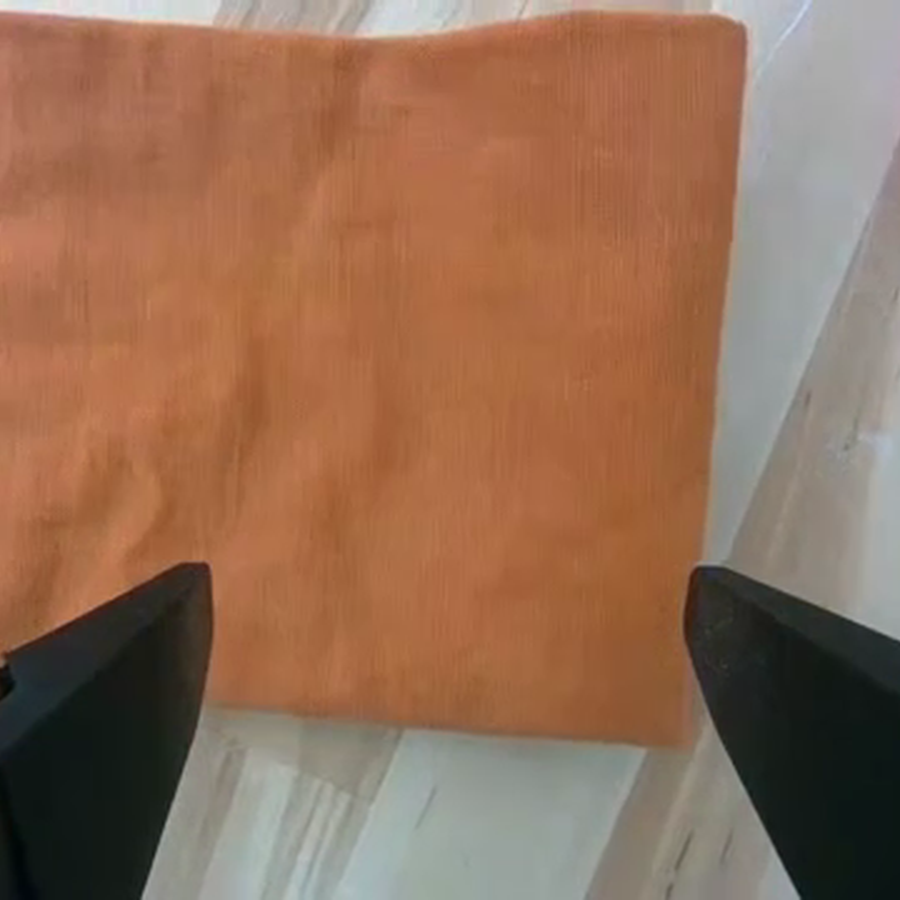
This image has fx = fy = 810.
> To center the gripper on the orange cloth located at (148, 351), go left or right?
From what I can see, left.
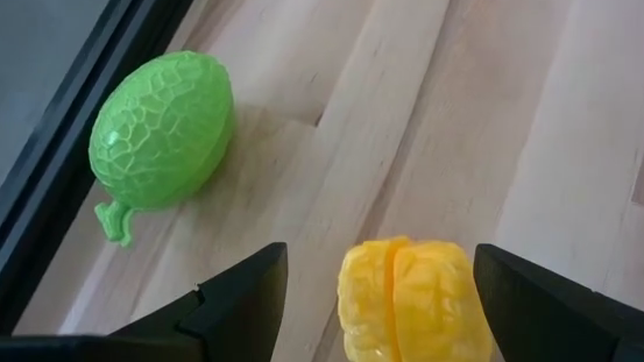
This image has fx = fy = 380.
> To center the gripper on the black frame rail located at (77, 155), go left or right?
From what I can see, left.
